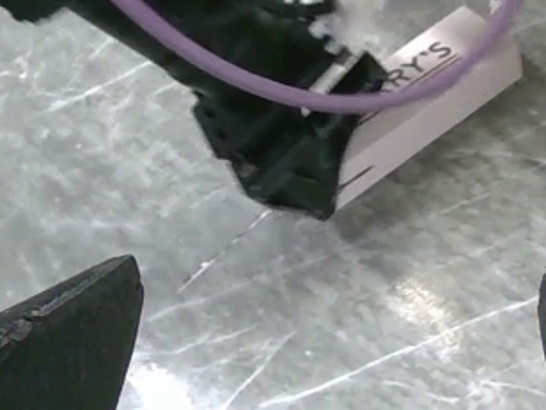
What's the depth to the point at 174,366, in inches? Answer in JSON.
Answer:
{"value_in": 18.1}
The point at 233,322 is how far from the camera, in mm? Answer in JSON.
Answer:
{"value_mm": 460}
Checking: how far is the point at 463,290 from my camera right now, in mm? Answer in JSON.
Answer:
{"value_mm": 424}
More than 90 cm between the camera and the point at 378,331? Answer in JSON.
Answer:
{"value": false}
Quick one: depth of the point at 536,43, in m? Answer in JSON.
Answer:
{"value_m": 0.475}
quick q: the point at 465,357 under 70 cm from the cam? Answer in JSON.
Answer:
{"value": true}
